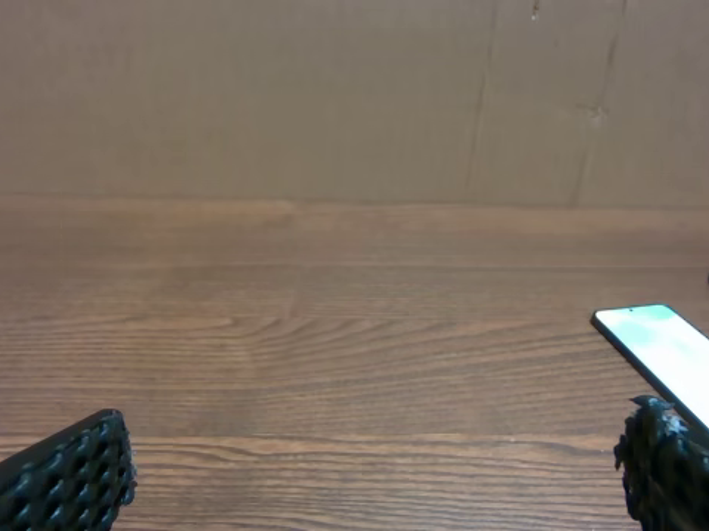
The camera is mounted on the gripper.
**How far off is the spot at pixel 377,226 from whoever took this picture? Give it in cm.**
About 56.1 cm

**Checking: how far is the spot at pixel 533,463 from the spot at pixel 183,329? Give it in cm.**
About 27.4 cm

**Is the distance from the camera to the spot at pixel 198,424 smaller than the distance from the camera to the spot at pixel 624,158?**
Yep

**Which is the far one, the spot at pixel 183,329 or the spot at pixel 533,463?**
The spot at pixel 183,329

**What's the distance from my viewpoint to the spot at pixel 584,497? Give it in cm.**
About 26.5 cm

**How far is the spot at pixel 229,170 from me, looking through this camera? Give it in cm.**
About 60.4 cm

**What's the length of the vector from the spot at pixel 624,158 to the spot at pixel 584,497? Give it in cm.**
About 48.1 cm

